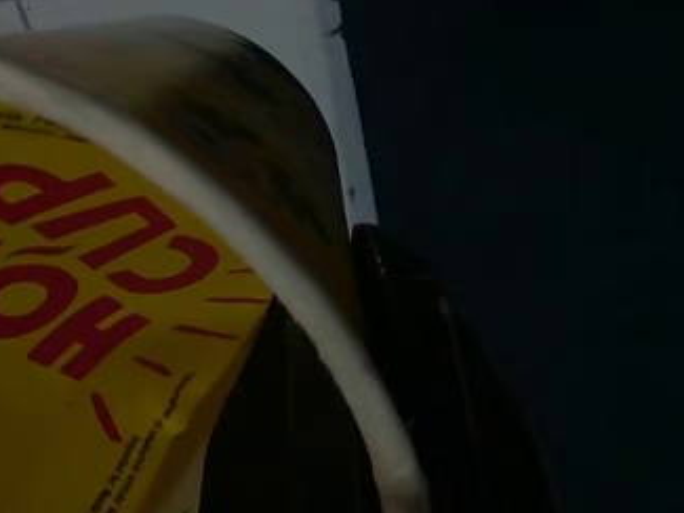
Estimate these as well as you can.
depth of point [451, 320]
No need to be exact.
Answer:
approx. 8 centimetres
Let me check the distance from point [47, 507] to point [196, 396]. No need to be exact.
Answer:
approx. 3 centimetres
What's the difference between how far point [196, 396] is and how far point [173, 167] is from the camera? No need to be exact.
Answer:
approx. 7 centimetres
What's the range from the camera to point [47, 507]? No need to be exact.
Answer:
approx. 13 centimetres
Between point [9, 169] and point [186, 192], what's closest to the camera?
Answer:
point [186, 192]
